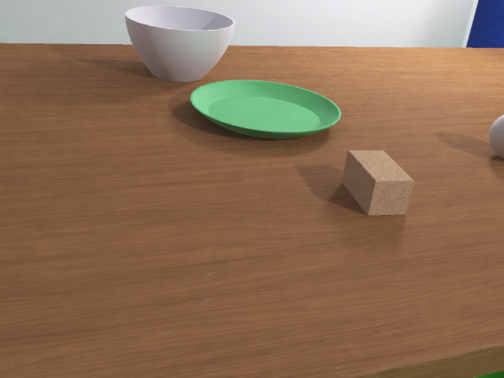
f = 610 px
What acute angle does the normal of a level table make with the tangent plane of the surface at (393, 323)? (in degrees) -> 90 degrees
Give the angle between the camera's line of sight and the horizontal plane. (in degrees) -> 27 degrees
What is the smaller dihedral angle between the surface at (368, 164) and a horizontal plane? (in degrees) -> 1 degree
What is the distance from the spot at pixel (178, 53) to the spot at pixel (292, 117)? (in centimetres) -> 18 cm
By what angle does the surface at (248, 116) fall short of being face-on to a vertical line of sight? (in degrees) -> 0 degrees
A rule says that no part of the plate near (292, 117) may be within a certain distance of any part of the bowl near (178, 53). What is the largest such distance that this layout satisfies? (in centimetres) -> 4 cm
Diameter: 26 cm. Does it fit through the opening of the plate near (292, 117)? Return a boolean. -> False
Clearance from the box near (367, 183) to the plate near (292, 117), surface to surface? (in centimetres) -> 9 cm
